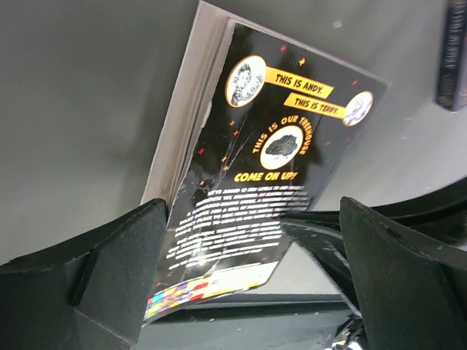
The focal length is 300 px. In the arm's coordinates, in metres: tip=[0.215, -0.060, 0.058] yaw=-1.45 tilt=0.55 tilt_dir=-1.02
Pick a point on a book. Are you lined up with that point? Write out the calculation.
Book: pixel (267, 111)
Going straight down, the gripper lands at: (231, 178)
Error right in the image ≈ 0.021 m
Error up in the image ≈ 0.036 m
Image right, in the arm's axes = (cos(yaw), sin(yaw)) = (cos(-1.45), sin(-1.45)) = (0.121, -0.993)
Image up, in the arm's axes = (-sin(yaw), cos(yaw)) = (0.993, 0.121)
Move = error right · image right + error up · image up = 0.021 · (0.121, -0.993) + 0.036 · (0.993, 0.121) = (0.038, -0.016) m
Goal = tip + move = (0.215, -0.060) + (0.038, -0.016) = (0.253, -0.076) m
Distance to move = √(0.038² + (-0.016)²) = 0.041 m
Lined up (within 0.02 m)? 0.041 ≥ 0.02, so no
